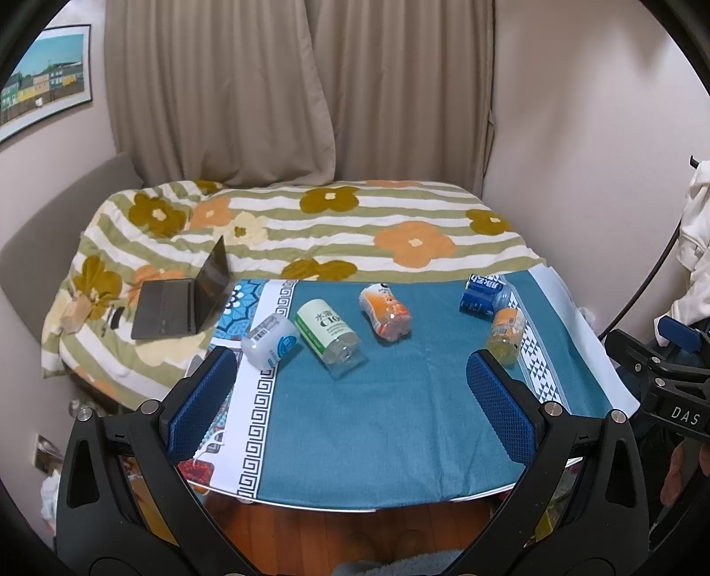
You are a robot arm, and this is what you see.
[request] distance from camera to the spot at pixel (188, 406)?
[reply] The camera is 69 mm from the spot at pixel (188, 406).
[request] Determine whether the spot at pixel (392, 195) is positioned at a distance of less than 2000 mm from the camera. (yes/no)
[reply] Yes.
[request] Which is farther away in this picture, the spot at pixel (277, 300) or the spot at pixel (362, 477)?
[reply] It's the spot at pixel (277, 300).
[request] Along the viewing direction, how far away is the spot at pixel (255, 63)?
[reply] Close to 993 mm.
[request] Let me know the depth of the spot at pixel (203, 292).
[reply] Roughly 750 mm.
